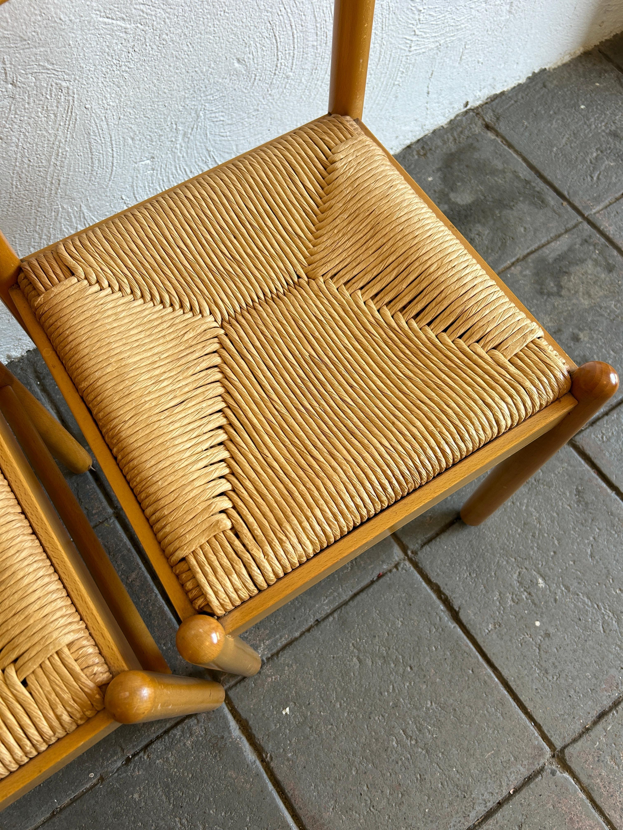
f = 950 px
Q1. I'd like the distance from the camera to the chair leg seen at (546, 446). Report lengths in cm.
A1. 97.4cm

